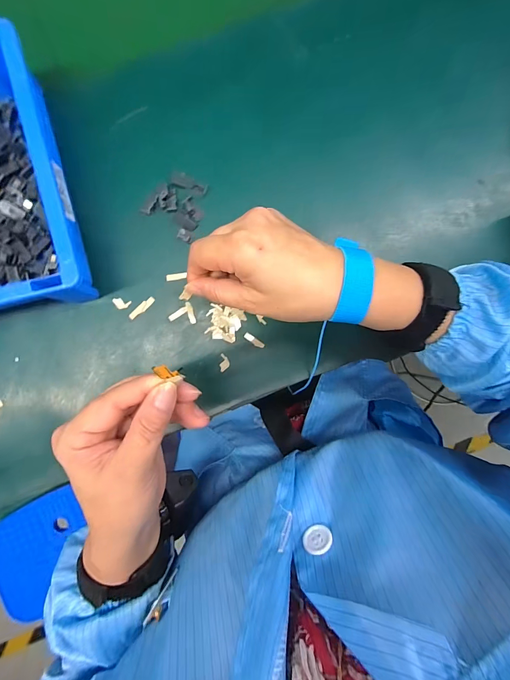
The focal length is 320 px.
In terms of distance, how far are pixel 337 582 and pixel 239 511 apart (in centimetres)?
8.9

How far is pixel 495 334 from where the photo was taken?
204 mm

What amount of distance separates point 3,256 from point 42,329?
72 mm

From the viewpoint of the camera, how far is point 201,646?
193 millimetres

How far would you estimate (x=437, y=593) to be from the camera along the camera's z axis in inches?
6.56

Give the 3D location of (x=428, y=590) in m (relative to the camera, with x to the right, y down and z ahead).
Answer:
(0.091, 0.131, 0.168)

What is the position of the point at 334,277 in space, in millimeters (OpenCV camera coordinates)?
(48, -38, 196)

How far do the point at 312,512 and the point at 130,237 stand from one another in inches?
11.20

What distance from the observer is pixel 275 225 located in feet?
0.649

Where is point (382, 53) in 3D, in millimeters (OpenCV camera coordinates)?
(123, -276, 313)

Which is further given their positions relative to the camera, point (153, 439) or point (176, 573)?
point (176, 573)

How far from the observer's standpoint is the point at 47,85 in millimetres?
307

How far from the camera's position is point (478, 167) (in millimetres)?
326

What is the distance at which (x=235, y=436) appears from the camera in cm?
40.3

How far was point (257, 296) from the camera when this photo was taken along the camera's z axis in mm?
205

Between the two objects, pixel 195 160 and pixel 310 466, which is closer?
pixel 310 466

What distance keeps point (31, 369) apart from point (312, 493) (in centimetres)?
28.5

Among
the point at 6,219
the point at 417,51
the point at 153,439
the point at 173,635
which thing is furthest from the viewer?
the point at 417,51

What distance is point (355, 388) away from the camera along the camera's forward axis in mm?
421

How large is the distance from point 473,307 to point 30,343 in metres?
0.374

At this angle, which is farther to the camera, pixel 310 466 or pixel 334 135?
pixel 334 135

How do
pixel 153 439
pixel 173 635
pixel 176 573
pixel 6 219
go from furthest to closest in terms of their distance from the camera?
pixel 6 219, pixel 176 573, pixel 173 635, pixel 153 439

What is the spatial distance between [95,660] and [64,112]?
1.478 feet
